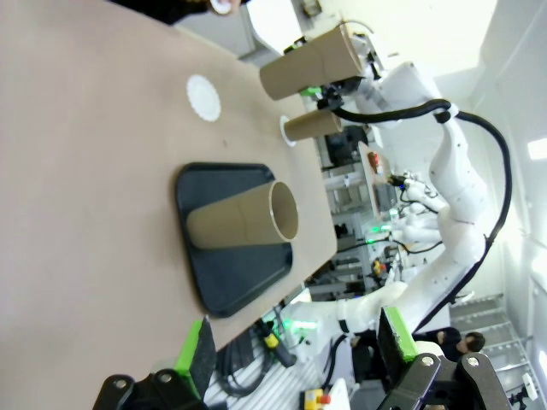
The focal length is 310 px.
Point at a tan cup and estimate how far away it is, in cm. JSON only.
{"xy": [259, 215], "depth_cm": 39.2}
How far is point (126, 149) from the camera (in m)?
0.394
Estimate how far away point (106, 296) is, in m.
0.324
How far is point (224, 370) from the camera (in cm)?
66.1
